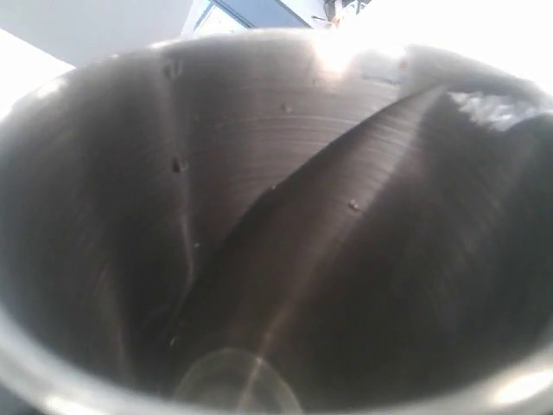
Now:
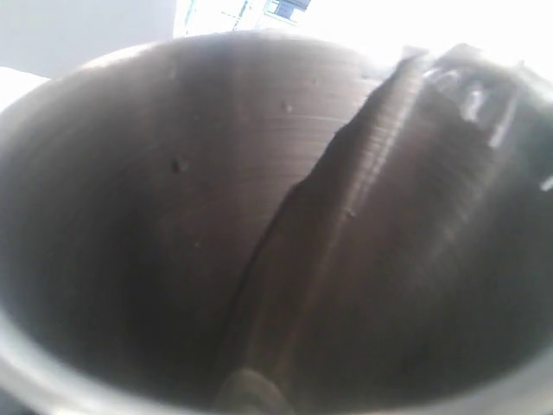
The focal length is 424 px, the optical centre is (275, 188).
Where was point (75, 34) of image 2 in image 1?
[78, 26]
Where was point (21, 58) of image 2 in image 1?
[16, 33]
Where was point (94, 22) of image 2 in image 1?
[100, 21]
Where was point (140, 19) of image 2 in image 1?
[145, 31]
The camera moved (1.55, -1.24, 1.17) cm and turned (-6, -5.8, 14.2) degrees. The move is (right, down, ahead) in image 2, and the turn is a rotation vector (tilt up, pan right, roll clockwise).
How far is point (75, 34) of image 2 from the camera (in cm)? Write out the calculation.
Match in image 1: (78, 26)
Lens distortion: small
With the camera's turn undone = (78, 26) rotated by (6, 5.8, -14.2) degrees = (83, 31)
Disparity in x = 83 - 75 = 8 px, too small to triangulate
Depth ≈ 112.4 cm
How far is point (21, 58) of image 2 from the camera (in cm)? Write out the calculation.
Match in image 1: (16, 33)
Lens distortion: small
With the camera's turn undone = (16, 33) rotated by (6, 5.8, -14.2) degrees = (30, 55)
Disparity in x = 30 - 21 = 9 px, too small to triangulate
Depth ≈ 103.1 cm
